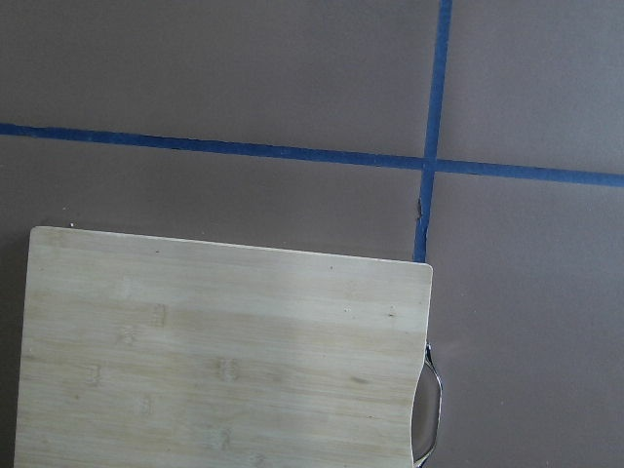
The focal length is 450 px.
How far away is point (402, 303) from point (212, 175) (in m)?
0.194

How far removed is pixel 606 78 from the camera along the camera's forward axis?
37.4cm

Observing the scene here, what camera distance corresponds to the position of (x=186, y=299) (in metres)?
0.376

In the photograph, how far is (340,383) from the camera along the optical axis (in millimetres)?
373

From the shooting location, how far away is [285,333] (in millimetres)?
374

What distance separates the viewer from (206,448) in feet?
1.235

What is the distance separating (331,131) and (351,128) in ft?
0.057

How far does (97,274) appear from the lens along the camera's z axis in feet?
1.241

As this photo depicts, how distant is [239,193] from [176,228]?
0.062 meters

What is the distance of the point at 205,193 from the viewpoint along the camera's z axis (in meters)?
0.387

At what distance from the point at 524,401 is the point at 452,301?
0.338 ft

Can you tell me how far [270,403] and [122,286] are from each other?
15.8 cm

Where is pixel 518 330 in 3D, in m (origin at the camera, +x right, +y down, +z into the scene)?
(0.173, 0.082, 0.379)

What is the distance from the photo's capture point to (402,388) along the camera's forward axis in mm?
372

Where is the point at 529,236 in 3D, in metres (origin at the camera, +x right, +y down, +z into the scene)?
(0.182, 0.003, 0.378)

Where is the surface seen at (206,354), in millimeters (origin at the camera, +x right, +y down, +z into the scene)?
(-89, 102, 376)

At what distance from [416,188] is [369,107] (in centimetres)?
8.0

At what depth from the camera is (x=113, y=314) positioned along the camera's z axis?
378 millimetres
